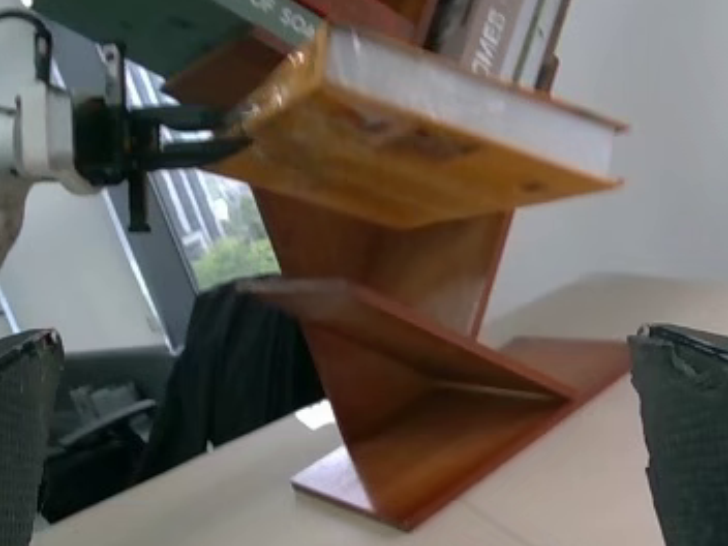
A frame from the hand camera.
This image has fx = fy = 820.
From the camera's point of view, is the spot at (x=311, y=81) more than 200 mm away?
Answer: Yes
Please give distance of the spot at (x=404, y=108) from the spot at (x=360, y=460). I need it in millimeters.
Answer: I'd say 359 mm.
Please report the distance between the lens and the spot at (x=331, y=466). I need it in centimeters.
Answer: Maybe 67.2 cm.
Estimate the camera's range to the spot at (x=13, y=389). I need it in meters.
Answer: 0.083 m.
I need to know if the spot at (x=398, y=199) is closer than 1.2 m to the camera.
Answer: Yes
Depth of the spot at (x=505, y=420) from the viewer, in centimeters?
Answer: Somewhere near 64.1 cm.
